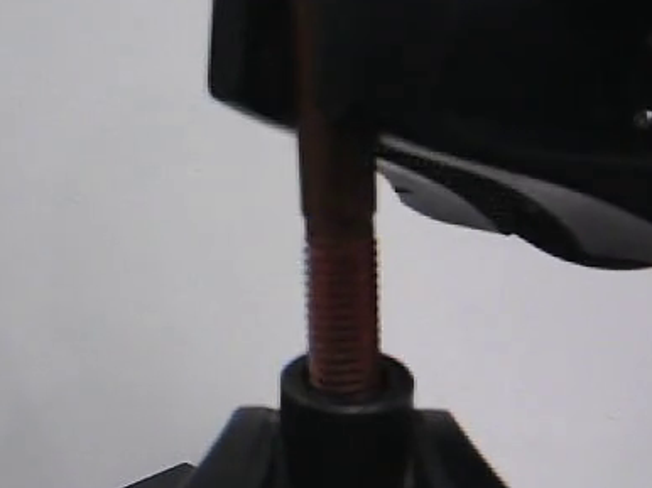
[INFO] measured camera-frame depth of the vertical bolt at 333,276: 10.3 centimetres
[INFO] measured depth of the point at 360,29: 8.9 centimetres
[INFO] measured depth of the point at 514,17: 10.1 centimetres
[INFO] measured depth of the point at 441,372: 73.3 centimetres
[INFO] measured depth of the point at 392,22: 8.9 centimetres
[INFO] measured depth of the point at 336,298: 10.3 centimetres
